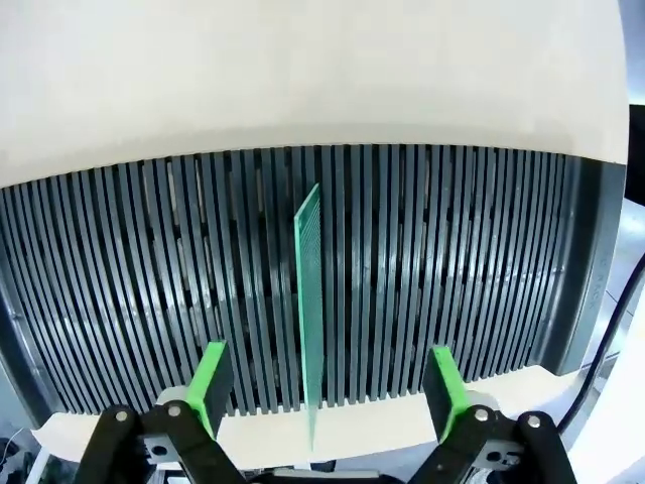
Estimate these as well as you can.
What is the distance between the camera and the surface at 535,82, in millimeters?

211 millimetres

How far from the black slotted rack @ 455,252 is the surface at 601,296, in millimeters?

145 millimetres

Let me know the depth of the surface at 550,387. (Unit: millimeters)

323 millimetres

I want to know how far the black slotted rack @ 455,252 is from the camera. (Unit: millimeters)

219 millimetres

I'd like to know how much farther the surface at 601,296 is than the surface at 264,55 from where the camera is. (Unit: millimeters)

43 millimetres

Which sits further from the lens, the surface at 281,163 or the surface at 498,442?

The surface at 281,163

